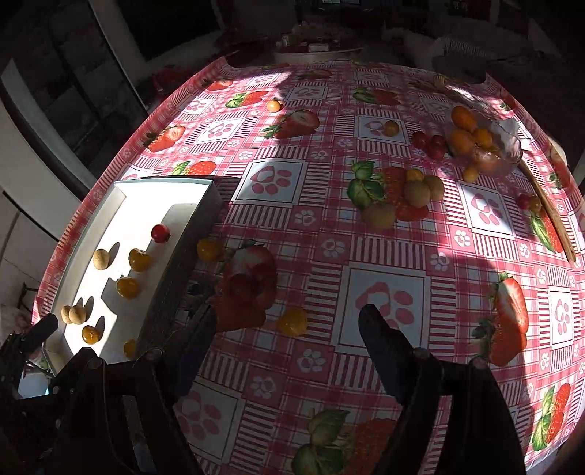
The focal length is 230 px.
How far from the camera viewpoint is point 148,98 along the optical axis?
1.444m

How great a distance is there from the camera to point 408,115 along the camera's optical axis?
0.869ft

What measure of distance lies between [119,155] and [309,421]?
43.9cm

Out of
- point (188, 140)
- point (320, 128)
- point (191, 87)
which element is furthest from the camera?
point (191, 87)

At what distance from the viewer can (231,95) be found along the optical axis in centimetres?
40.3

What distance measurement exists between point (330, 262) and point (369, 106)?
277 millimetres

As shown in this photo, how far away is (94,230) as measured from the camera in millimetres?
241

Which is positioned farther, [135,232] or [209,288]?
[135,232]

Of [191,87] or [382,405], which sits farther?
[191,87]

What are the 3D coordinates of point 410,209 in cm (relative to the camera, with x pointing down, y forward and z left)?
(-3.9, 18.9, -11.7)

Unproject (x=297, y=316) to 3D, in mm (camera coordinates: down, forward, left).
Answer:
(46, 151, -7)

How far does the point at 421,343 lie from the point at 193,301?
190mm

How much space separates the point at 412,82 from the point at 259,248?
494 mm

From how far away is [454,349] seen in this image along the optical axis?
0.408 feet

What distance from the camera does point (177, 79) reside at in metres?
1.526

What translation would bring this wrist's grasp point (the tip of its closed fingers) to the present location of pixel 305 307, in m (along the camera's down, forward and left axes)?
(0.007, 0.037, -0.013)

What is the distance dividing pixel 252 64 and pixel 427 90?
10.028 ft

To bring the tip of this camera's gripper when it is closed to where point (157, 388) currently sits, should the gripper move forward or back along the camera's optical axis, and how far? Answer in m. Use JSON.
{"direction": "back", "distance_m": 0.078}

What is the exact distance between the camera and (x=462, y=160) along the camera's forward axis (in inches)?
7.82

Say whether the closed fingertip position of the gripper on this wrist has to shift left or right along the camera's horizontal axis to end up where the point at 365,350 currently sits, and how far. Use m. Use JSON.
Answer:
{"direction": "right", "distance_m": 0.055}

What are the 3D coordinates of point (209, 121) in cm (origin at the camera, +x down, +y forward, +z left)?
(-23.6, 34.9, 14.2)

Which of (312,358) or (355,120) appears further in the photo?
(355,120)

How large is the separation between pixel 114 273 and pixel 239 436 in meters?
0.225

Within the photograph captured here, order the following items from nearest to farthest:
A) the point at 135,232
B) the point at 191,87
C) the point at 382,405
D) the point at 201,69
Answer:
the point at 382,405
the point at 135,232
the point at 191,87
the point at 201,69

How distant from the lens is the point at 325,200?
21.1 cm

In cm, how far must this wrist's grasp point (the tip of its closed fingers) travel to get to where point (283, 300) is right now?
4.3

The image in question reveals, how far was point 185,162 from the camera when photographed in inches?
11.53
